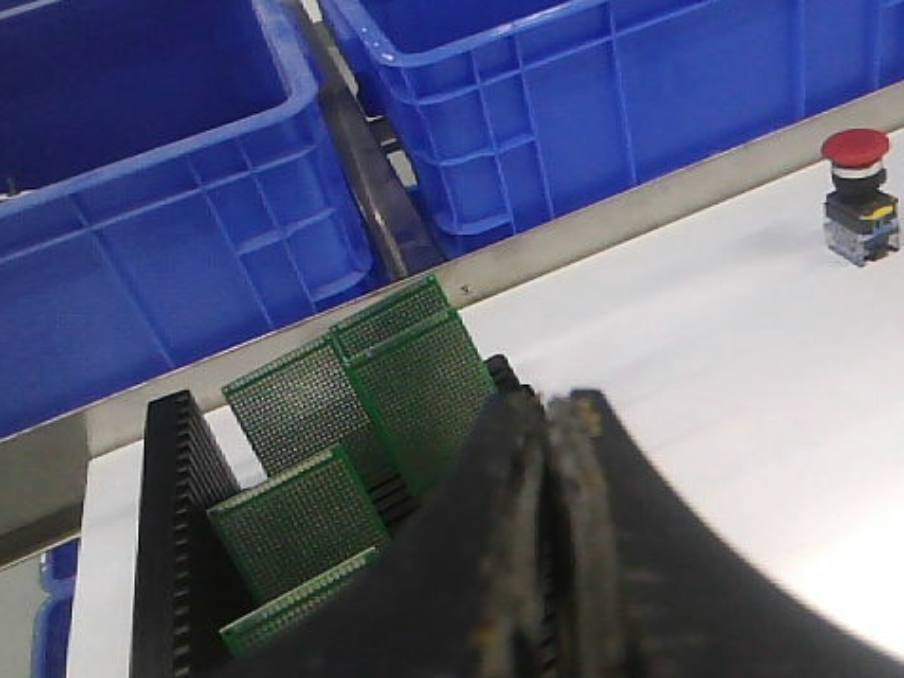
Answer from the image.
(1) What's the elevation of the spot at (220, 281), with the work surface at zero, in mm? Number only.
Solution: 83
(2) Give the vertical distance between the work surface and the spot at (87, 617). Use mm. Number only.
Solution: 0
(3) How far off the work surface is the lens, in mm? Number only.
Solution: 343
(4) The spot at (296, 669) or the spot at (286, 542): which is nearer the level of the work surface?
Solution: spot at (286, 542)
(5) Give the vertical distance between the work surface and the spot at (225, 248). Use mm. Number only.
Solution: 104
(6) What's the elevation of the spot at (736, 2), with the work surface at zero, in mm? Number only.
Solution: 141
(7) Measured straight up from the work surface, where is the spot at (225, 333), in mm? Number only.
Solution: 43
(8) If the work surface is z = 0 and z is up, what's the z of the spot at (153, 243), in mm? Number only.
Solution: 124
